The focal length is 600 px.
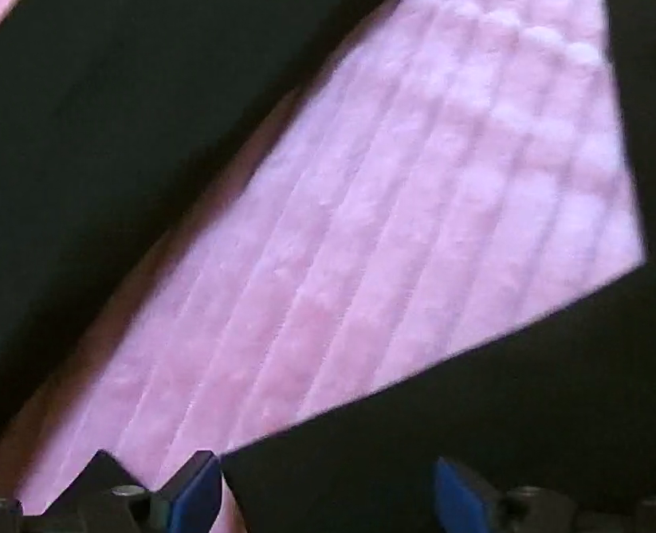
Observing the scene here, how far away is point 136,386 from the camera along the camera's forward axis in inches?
7.15

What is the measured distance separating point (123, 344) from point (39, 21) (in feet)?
0.518

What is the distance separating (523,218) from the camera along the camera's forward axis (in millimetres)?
183

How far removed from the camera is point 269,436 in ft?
0.545

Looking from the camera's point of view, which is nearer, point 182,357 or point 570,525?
point 570,525

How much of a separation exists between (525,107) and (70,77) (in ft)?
0.563

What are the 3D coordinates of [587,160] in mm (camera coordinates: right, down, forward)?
(86, -38, 186)

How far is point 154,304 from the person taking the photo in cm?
18.9

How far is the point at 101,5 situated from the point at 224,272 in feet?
0.450

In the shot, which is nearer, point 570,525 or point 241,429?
point 570,525

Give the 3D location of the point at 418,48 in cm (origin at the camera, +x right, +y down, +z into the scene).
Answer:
(3.2, -8.0, 20.7)

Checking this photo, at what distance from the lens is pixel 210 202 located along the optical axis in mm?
197

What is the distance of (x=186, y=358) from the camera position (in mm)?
182

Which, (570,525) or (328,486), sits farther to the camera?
(328,486)

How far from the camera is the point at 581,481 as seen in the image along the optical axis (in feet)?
0.476

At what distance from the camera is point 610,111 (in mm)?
190

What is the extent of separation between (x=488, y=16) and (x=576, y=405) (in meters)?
0.146

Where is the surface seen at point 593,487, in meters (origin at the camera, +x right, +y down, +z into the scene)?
(0.073, 0.059, 0.144)

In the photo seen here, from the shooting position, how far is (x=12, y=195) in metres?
0.197

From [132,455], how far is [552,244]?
14.9 centimetres

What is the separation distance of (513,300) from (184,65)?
0.460ft
